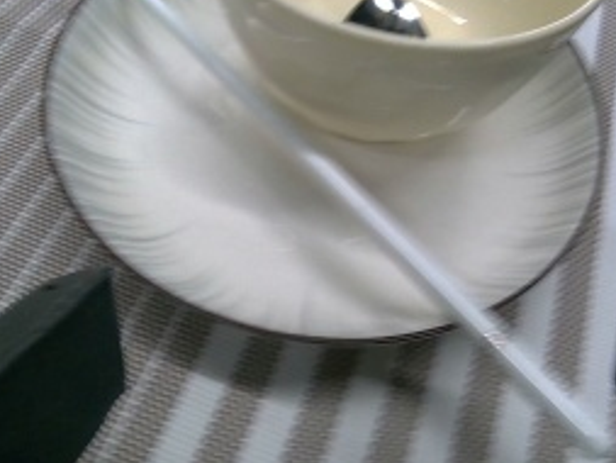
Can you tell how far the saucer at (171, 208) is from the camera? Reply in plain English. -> I'd say 0.172 m.
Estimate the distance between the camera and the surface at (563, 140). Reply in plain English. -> About 0.181 m from the camera.
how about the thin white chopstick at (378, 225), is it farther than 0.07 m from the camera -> Yep
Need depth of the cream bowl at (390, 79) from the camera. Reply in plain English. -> It's roughly 0.136 m from the lens.
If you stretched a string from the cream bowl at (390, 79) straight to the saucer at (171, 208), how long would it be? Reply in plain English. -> Approximately 0.081 m.
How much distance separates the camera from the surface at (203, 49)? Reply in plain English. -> I'd estimate 0.203 m.
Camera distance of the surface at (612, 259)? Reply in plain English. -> Depth: 0.184 m.
